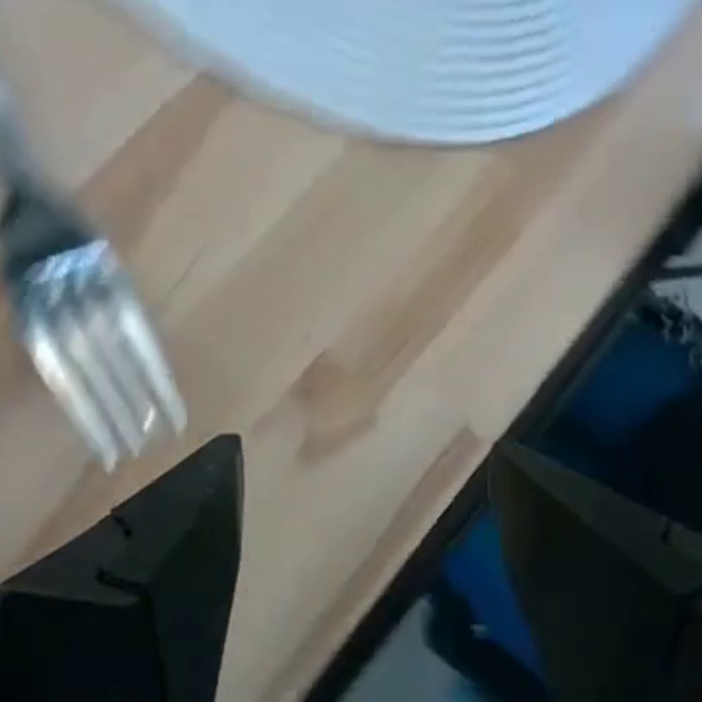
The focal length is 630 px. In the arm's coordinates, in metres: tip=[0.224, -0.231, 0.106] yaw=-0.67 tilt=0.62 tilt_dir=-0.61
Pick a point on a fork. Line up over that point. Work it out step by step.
Fork: pixel (84, 328)
Going straight down, the gripper lands at: (138, 326)
Offset right in the picture ≈ -0.016 m
Offset up in the picture ≈ 0.003 m
Picture right, in the arm's axes = (cos(yaw), sin(yaw)) = (cos(-0.67), sin(-0.67)) = (0.784, -0.621)
Picture up, in the arm's axes = (-sin(yaw), cos(yaw)) = (0.621, 0.784)
Move = offset right · picture right + offset up · picture up = -0.016 · (0.784, -0.621) + 0.003 · (0.621, 0.784) = (-0.011, 0.012) m
Target = tip + move = (0.224, -0.231) + (-0.011, 0.012) = (0.213, -0.219) m
Length of the move = √((-0.011)² + 0.012²) = 0.016 m
Lined up before the move (within 0.02 m)? 0.016 < 0.02, so yes
